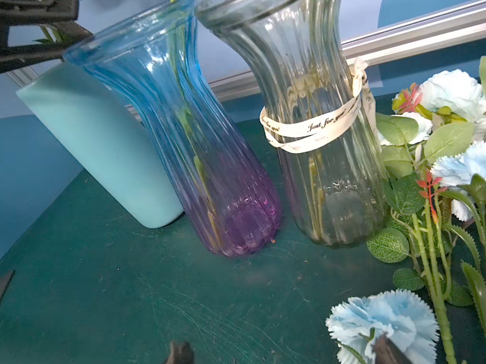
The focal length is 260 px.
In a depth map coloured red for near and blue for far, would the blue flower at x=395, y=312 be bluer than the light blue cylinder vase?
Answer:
No.
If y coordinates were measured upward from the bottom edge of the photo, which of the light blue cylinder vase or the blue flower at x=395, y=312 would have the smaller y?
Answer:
The blue flower.
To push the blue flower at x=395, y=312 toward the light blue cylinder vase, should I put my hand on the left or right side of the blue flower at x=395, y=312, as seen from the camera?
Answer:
Right.
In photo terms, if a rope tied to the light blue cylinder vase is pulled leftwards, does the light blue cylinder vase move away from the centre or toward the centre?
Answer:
Away from the centre.
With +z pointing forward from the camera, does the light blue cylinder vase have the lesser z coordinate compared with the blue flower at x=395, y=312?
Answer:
No.
